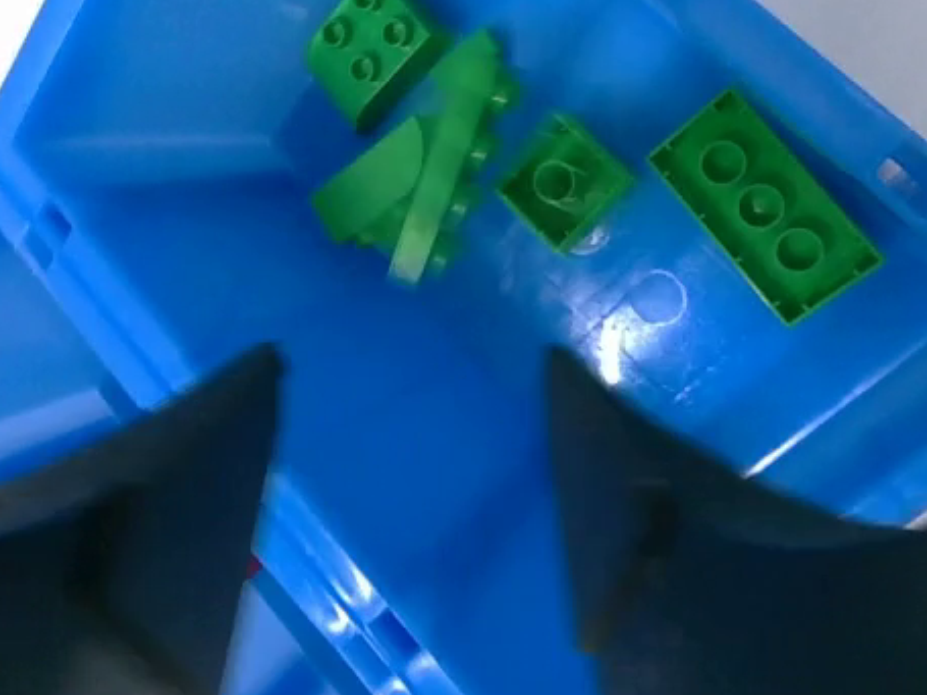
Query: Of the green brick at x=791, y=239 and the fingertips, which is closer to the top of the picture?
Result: the green brick at x=791, y=239
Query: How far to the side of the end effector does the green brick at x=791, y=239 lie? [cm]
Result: right: 10.4 centimeters
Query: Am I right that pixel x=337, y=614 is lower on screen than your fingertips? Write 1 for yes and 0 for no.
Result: 1
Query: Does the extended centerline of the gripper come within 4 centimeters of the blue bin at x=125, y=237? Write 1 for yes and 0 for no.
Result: 0
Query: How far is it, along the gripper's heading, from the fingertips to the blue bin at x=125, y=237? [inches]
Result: 2.3 inches
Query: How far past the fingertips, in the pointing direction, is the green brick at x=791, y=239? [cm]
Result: 6.8 centimeters
